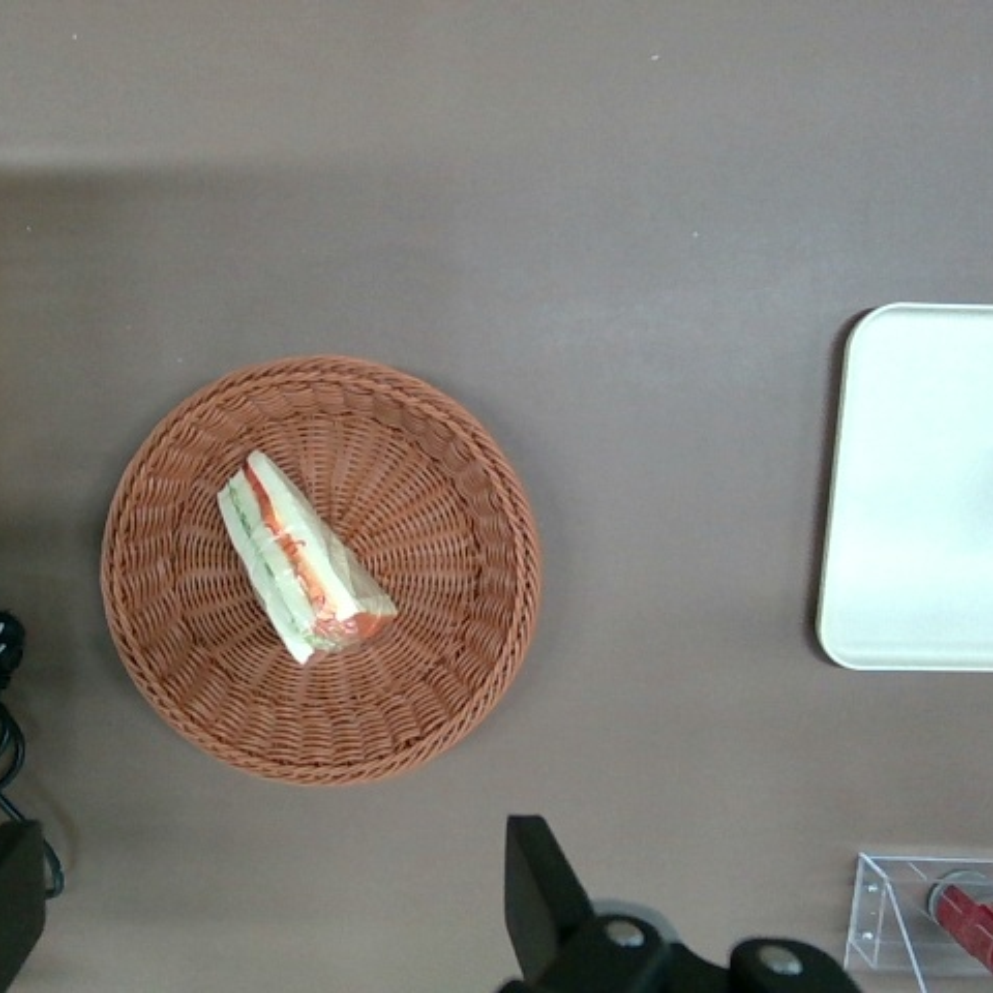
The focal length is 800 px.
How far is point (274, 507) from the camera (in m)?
0.509
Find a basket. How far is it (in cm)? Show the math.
Position in the image: (425, 706)
Edges: (102, 570), (538, 570)
Size in the image = 538 - 102 = 436 px
Actual size ≈ 28.9 cm
Depth = focal length * actual size / size in the image = 800 * 28.9 / 436 = 53.0 cm
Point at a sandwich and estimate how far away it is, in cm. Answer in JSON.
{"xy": [305, 561], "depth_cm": 48.3}
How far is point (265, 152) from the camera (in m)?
0.545
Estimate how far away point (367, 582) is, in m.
0.539
